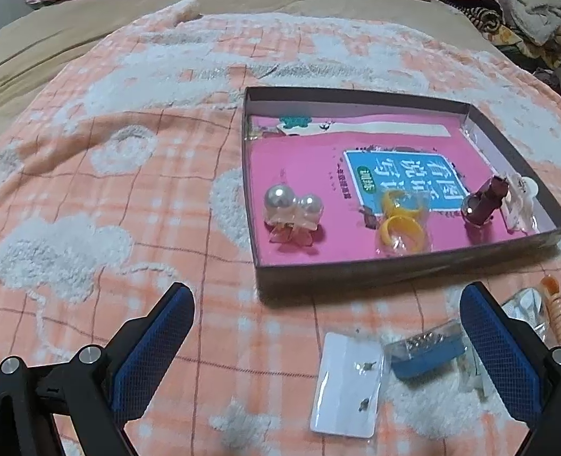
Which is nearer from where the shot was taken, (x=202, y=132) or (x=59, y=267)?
(x=59, y=267)

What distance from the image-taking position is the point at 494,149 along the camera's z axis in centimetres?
33.6

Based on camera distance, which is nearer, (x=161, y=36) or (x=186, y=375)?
(x=186, y=375)

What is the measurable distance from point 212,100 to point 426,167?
256 mm

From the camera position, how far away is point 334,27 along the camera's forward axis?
0.609 metres

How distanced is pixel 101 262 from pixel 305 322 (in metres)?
0.154

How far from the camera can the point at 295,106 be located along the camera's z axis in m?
0.352

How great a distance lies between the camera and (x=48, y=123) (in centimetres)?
33.4

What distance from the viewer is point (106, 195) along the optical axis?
27.0cm

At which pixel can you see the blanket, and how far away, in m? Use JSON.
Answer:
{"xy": [112, 189], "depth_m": 0.275}

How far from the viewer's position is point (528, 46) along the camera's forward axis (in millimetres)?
1148

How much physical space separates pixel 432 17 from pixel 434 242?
1044 mm

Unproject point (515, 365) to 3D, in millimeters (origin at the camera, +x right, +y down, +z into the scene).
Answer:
(59, 38, 64)

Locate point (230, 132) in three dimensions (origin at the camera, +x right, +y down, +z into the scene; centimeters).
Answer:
(-5.3, -9.7, 32.6)

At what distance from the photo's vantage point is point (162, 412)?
167mm

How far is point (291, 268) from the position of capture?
7.59 inches

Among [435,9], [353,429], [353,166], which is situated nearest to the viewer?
[353,429]

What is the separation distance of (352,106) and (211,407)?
1.106 ft
